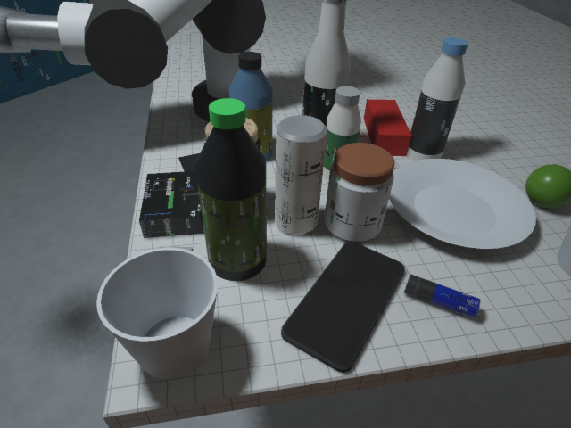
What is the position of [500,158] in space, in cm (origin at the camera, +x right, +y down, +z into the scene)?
(33.4, -8.6, 63.6)

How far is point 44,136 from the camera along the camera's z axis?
2149 mm

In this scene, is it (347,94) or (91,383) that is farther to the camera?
(91,383)

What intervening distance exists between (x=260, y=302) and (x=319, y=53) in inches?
12.50

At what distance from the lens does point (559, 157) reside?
64.3 cm

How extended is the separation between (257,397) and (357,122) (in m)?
0.344

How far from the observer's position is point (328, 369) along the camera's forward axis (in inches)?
14.32

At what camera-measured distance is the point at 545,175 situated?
1.695ft

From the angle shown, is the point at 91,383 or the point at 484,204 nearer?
the point at 484,204

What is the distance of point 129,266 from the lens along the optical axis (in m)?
0.347

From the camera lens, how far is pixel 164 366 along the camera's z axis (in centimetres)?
32.9

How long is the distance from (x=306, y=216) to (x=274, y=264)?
6.6 cm

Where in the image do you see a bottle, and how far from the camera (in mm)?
(438, 102), 555 mm

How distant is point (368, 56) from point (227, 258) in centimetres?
72.0

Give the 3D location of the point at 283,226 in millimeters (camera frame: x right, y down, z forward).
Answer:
(-3, 15, 487)

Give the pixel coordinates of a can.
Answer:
[299, 173]

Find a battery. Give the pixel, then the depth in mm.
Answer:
[442, 296], 406 mm

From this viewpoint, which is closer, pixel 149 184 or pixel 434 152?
pixel 149 184

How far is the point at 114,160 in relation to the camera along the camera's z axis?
2006 millimetres

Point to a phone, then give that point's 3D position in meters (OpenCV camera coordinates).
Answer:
(343,306), at (0.058, 0.091, 0.406)

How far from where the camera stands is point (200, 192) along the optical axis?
37.8 cm
